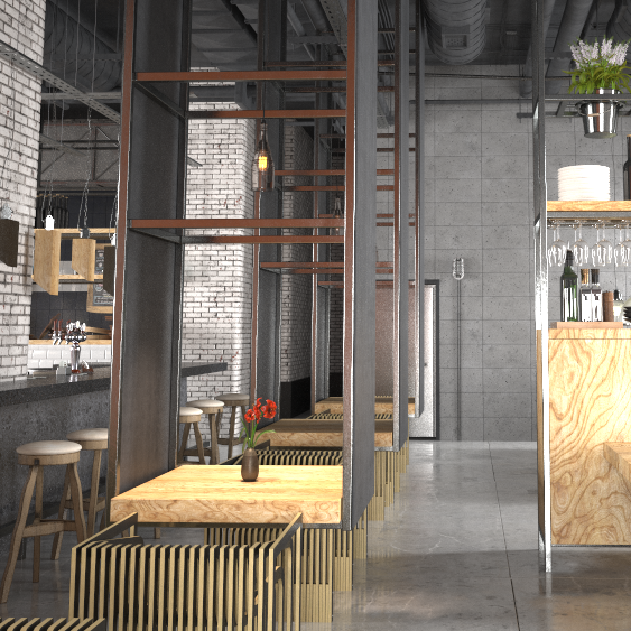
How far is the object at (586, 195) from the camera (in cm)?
645.5
